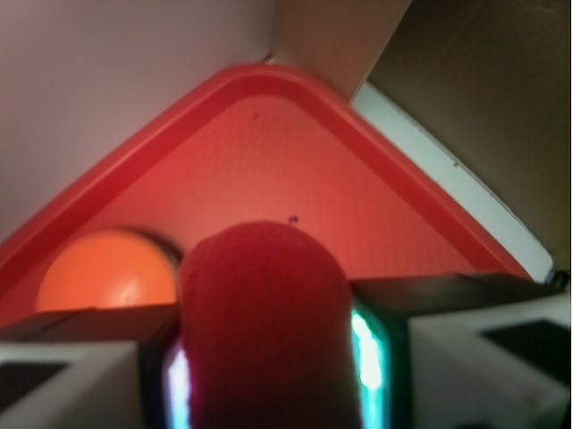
hey which is further back, the surface at [54, 73] or the surface at [541, 106]
surface at [541, 106]
At what distance from the camera does the surface at [29, 128] appear? Use millimeters. Leave out the unit.
129
From the viewpoint of this shot, is the surface at [44, 162] under 84 millimetres away? (yes/no)
no
What distance is the surface at [109, 29] from the camera at? Use millimeters. Leave out the unit.
122
In three-dimensional space, how far apart are the surface at [272, 70] and the surface at [44, 162]? Use millimeters. Leave out the unit.
152
Report the depth value at the surface at [489, 172]. Use millimeters. Leave out the unit.
212
Using depth, how far is the surface at [109, 29] from the surface at [489, 172]? Use millimeters. Leave out the unit.
256
